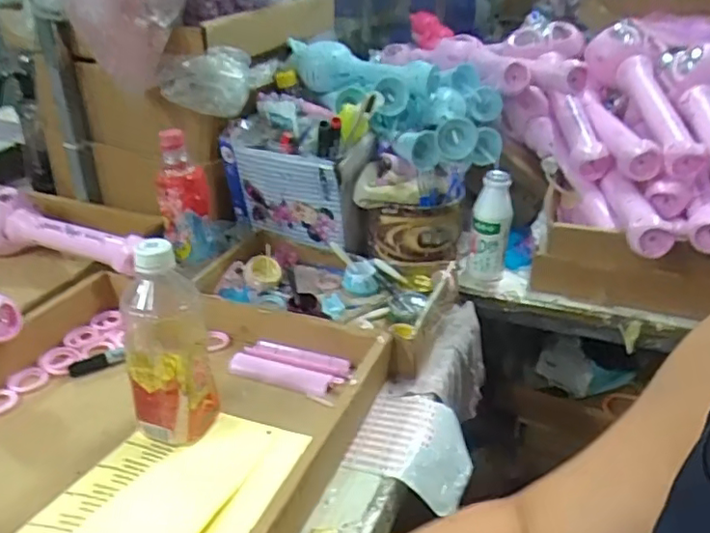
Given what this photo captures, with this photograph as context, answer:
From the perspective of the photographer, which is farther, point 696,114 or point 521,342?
point 521,342

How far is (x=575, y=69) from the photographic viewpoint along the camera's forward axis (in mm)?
827

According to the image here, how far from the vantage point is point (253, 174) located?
801 mm

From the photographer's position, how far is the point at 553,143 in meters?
0.909

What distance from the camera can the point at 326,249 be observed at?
2.734 feet

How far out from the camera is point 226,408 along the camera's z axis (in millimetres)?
593

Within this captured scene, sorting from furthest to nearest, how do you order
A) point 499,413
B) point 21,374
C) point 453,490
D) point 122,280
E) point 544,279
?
point 499,413 > point 544,279 > point 122,280 > point 21,374 > point 453,490

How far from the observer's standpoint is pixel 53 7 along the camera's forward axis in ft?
2.431

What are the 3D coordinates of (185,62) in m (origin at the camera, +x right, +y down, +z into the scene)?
(-0.208, -0.251, 0.746)

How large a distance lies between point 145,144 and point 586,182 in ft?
2.041

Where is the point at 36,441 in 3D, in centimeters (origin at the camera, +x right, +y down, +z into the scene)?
(-28.9, 15.9, 55.0)

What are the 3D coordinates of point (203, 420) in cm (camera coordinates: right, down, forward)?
(-13.7, 13.9, 54.7)

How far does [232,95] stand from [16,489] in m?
0.480

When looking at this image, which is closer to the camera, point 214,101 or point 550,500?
point 550,500

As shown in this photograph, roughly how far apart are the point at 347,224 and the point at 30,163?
2.056 feet

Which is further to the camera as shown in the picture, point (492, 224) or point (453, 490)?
point (492, 224)

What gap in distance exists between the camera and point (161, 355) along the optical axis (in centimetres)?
49.9

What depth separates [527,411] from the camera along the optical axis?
971mm

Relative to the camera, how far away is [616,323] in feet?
2.482

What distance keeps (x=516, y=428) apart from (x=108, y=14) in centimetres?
81.8

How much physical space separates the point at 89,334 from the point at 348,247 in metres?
0.339

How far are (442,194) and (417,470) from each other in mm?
373

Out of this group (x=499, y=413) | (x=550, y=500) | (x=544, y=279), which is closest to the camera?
(x=550, y=500)
